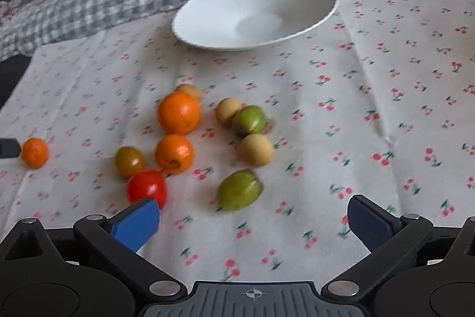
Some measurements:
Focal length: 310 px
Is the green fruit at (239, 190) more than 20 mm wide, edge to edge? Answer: yes
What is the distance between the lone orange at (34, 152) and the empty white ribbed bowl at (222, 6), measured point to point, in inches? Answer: roughly 12.9 in
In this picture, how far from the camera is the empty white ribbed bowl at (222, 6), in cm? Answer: roughly 42.7 cm
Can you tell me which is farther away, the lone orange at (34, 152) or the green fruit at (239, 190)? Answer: the lone orange
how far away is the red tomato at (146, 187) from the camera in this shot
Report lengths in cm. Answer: roughly 22.5 cm
